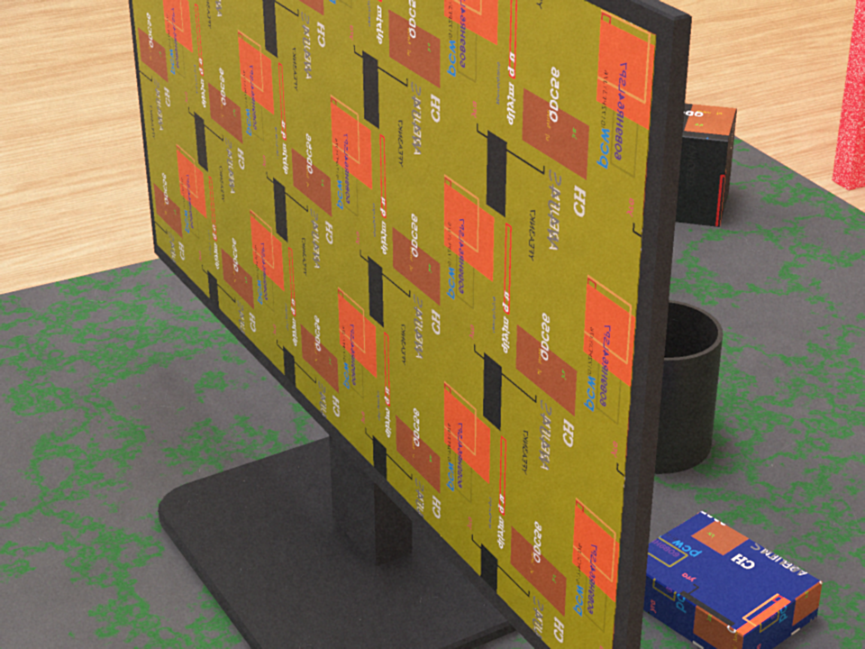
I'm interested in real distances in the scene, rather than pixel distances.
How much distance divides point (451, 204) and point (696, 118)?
67.1cm

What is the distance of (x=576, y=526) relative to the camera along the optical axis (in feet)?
2.304

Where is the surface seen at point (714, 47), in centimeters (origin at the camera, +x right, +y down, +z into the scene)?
(62.1, -60.9, 350.8)

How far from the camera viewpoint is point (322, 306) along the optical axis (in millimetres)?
886

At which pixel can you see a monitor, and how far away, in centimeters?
(425, 305), 77.3 centimeters

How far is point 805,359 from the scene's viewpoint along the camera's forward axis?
116.5 cm

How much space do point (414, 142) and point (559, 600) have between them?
22.2cm

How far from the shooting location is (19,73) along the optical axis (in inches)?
133.35

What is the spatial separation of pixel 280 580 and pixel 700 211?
1.878 feet

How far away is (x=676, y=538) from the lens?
94.0 cm

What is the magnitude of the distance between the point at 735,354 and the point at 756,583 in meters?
0.297

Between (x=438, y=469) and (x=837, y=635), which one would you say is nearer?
(x=438, y=469)

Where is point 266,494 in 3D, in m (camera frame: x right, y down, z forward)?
(-0.105, 0.107, 1.008)

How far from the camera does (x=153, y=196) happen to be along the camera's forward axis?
1092mm

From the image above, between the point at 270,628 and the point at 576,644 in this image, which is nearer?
the point at 576,644

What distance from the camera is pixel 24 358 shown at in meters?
1.169

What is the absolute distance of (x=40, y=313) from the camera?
122.7 centimetres

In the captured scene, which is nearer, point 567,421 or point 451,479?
point 567,421
